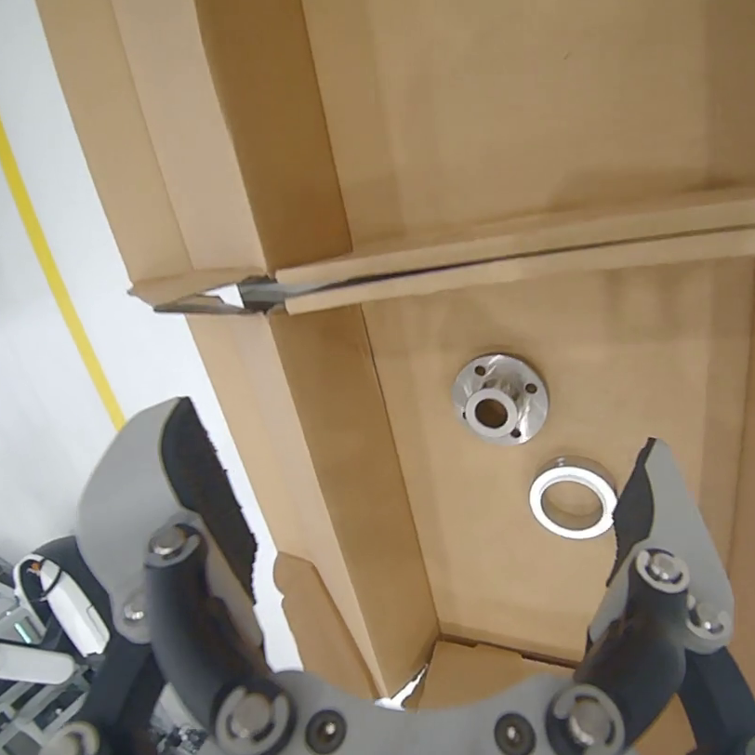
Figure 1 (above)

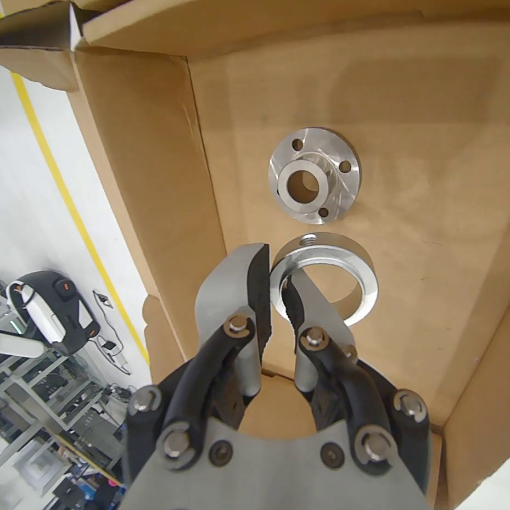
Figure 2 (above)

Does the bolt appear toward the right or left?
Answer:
Left.
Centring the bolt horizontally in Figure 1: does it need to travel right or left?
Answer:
Left.
